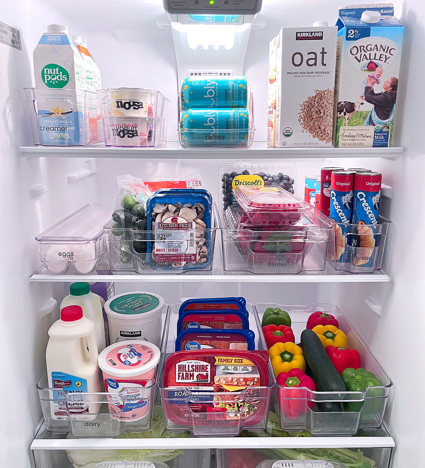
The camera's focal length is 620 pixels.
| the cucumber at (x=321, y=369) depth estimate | 1.054 meters. |
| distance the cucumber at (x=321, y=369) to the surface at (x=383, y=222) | 0.267 meters. |
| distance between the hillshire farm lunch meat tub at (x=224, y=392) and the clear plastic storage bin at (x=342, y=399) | 0.190 meters. |
